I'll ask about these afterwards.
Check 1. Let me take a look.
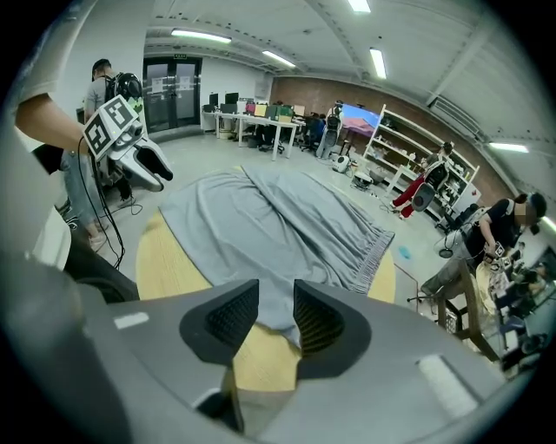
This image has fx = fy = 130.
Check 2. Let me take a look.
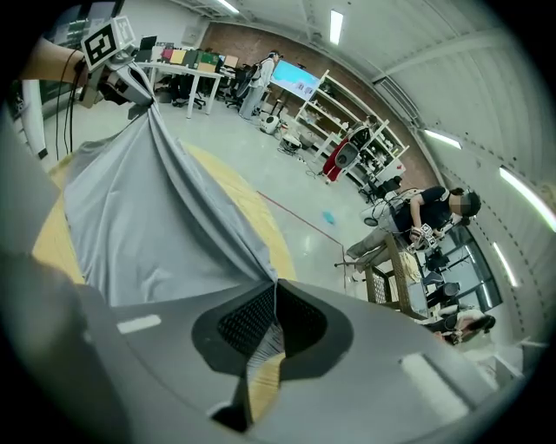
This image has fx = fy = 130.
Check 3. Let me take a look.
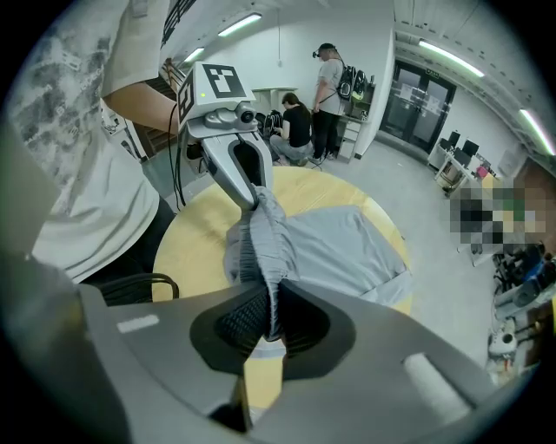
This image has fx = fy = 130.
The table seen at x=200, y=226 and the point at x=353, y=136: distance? 2.25 m
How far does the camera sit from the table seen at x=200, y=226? 0.29 m
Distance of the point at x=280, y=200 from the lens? 0.34 m
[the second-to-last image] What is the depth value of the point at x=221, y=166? 0.25 m
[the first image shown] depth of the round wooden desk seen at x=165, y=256 0.17 m
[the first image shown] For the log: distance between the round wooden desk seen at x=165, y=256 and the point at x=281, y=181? 0.34 m
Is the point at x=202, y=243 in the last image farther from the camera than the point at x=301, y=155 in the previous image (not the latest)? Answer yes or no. no
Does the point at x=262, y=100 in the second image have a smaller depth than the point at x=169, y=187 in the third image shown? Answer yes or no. no
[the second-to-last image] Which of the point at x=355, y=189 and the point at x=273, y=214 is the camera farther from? the point at x=355, y=189
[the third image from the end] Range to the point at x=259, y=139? 2.91 m
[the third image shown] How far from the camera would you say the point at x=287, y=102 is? 1.19 m
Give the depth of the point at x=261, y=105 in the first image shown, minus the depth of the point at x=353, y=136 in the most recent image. 0.41 m
